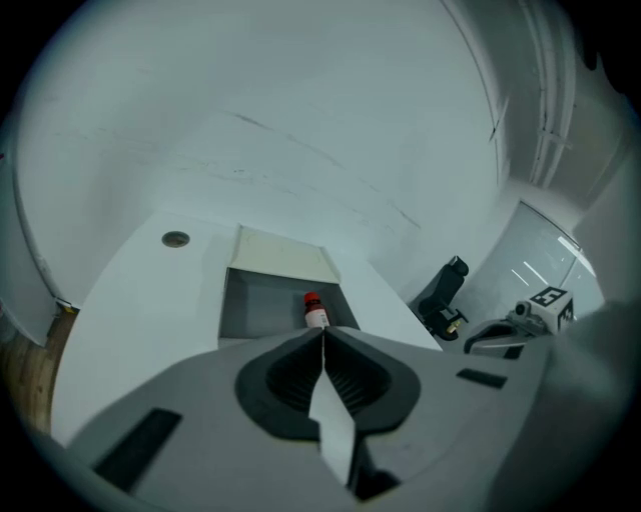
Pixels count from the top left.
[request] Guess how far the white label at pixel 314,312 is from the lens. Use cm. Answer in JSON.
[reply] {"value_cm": 26.2}
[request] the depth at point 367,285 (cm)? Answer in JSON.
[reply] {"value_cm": 53.2}
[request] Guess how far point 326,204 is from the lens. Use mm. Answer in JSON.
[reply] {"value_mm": 480}
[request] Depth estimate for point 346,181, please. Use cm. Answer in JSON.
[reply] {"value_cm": 45.7}
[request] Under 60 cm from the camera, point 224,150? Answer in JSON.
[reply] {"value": true}
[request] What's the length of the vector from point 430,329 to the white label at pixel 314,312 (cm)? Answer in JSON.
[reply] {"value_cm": 186.3}
